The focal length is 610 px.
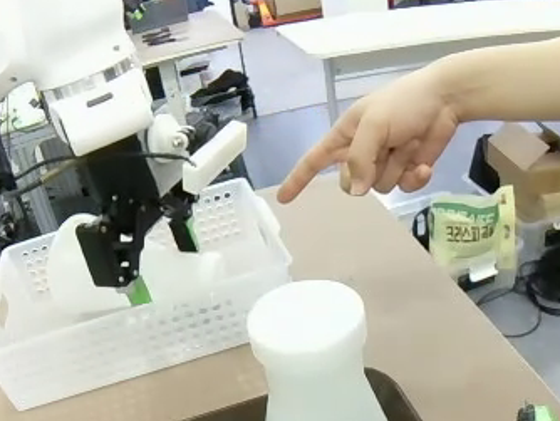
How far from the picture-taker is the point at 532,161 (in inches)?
74.48

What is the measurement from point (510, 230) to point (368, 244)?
1.33m

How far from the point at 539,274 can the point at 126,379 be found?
1.73m

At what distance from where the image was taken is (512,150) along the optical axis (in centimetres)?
199.4

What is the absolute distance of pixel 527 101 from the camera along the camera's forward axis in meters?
0.42

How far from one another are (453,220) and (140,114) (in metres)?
1.49

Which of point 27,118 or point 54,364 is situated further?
point 27,118

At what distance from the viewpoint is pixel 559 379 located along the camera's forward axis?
4.961 feet

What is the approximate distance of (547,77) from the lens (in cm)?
40.8

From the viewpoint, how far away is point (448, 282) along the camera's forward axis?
55.5cm

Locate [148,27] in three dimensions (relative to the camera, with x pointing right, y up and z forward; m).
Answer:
(-0.631, 0.879, 2.776)

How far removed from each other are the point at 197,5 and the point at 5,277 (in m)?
3.53

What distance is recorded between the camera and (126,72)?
1.469ft

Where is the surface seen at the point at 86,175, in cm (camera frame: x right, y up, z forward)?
(-15.8, 3.1, 48.1)

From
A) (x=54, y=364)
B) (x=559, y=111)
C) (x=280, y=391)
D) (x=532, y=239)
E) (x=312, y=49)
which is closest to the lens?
(x=280, y=391)

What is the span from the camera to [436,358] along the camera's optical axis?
46.2 cm

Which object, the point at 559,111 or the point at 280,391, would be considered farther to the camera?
the point at 559,111
